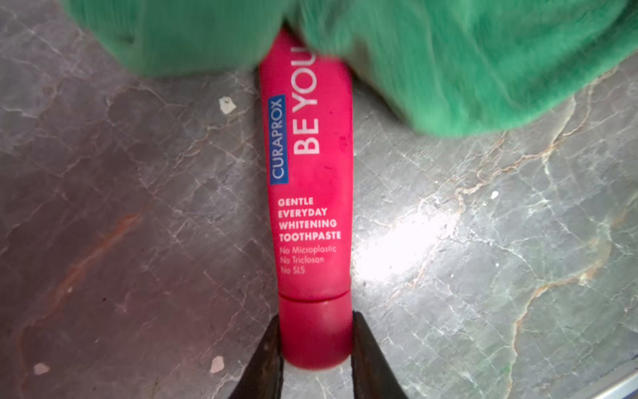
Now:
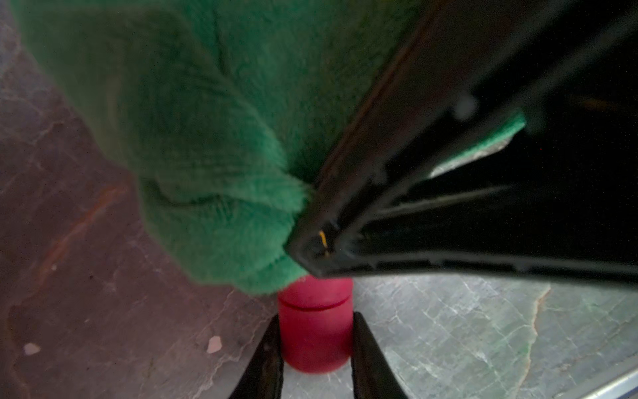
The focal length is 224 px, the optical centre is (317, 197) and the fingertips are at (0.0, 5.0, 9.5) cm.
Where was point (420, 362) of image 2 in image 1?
[410, 382]
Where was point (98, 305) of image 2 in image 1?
[109, 326]
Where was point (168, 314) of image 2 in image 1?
[175, 334]
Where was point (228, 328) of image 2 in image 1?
[230, 348]
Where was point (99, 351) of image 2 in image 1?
[107, 371]
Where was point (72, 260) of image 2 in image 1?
[88, 283]
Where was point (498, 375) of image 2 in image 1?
[482, 394]
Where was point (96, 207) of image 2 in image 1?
[114, 233]
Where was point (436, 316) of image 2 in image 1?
[424, 337]
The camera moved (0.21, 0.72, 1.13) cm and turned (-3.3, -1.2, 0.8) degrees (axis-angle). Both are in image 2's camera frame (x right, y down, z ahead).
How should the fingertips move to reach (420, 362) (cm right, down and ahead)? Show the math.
Same point in image 1: (410, 382)
Lens distortion: small
Without the rotation = (410, 382) rotated by (3.3, 1.2, -0.8) degrees = (414, 361)
Shift in x = 414 - 420 = -6 px, too small to triangulate
Depth: about 11.0 cm
Right of the camera: about 5.1 cm
Down from the camera: about 7.6 cm
Offset = (right, down, depth) - fingertips = (5.1, 7.6, 11.0) - (0.0, 5.0, 9.5) = (5.1, 2.6, 1.5) cm
Is that point where the fingertips would close? no
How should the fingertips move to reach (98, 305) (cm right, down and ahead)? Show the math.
Same point in image 1: (109, 326)
Lens distortion: small
Without the rotation = (109, 326) rotated by (3.3, 1.2, -0.8) degrees = (125, 310)
Shift in x = 125 - 98 = 27 px
Pixels from centre = 125 - 317 = -192 px
Depth = (focal length * move right - pixels from centre * move ahead) / shift = (224 * 0.21 - (-192) * 1.13) / 27 = (47.04 - (-216.96)) / 27 = 264 / 27 = 9.8 cm
Right of the camera: about -9.6 cm
Down from the camera: about 4.4 cm
Offset = (right, down, depth) - fingertips = (-9.6, 4.4, 9.8) - (0.0, 5.0, 9.5) = (-9.6, -0.6, 0.3) cm
Is that point where the fingertips would close? no
